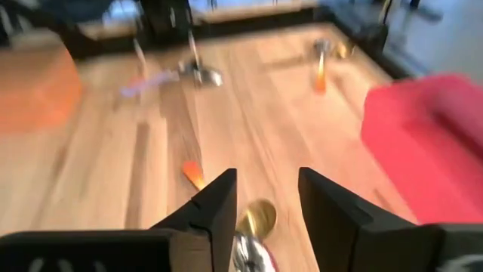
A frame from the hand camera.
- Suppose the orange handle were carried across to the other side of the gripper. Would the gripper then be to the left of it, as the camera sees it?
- Yes.
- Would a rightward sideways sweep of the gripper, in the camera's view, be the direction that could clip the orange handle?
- No.
